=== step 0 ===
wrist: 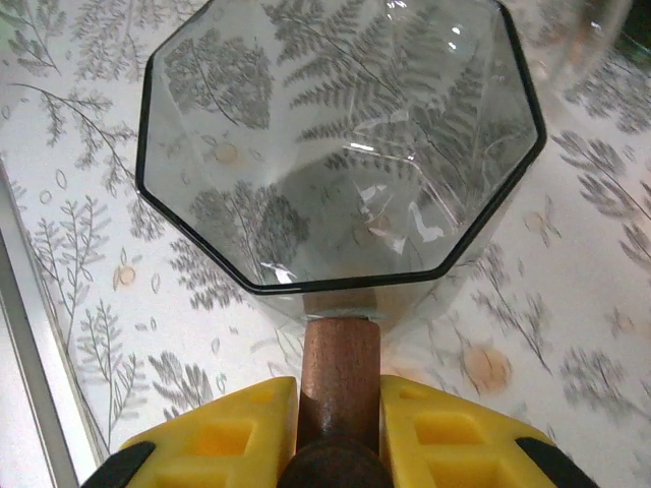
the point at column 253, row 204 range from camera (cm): 18.3
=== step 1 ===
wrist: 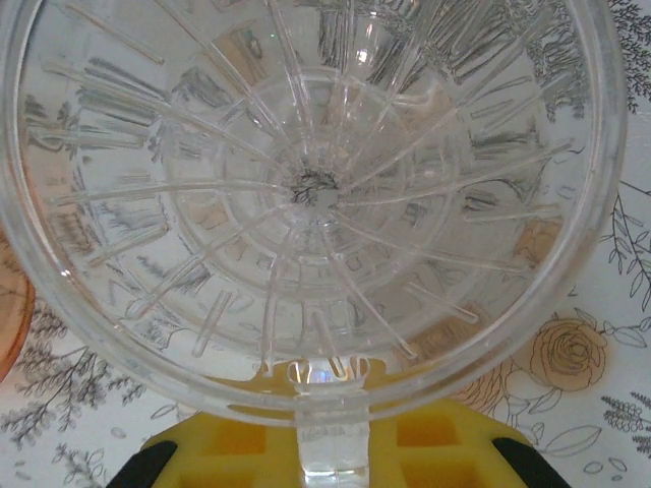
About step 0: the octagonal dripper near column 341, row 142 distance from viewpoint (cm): 18.7
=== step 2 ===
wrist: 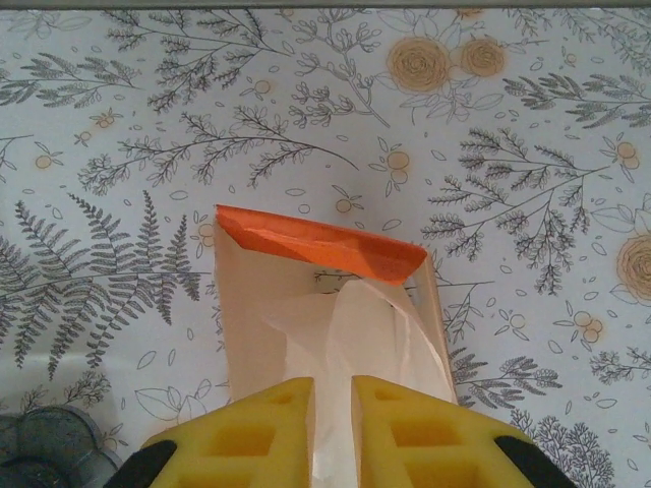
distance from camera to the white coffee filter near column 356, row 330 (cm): 20.5
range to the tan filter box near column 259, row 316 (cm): 20.8
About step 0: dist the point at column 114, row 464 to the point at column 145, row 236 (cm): 14.0
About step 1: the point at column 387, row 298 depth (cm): 14.6
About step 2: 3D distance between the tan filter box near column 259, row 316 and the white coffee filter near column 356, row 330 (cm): 5.1
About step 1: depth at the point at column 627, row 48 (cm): 15.0
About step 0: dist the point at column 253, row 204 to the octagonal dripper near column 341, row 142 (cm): 5.0
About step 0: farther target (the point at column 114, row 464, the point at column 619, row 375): point at column 619, row 375
